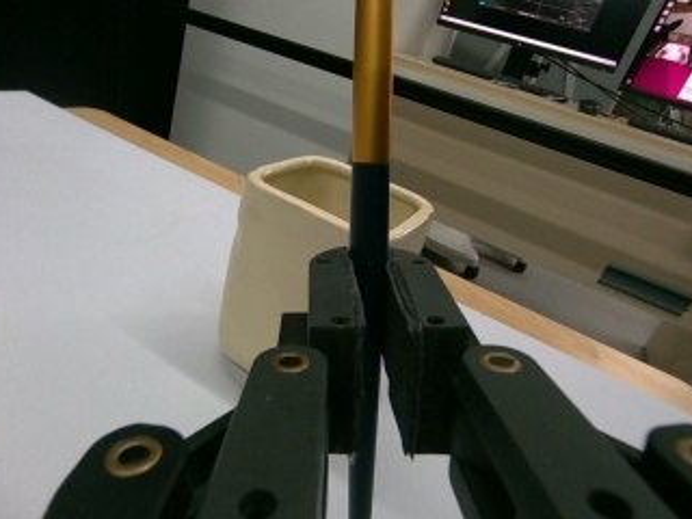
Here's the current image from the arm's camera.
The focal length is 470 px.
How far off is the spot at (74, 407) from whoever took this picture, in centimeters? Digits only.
20.6
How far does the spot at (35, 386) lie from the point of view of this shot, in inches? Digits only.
8.3
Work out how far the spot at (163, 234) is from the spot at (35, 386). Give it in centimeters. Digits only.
17.0
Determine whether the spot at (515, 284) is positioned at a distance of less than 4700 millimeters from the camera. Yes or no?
yes
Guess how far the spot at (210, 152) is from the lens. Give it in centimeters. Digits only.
175.5
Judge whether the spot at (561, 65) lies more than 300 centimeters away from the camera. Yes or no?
no
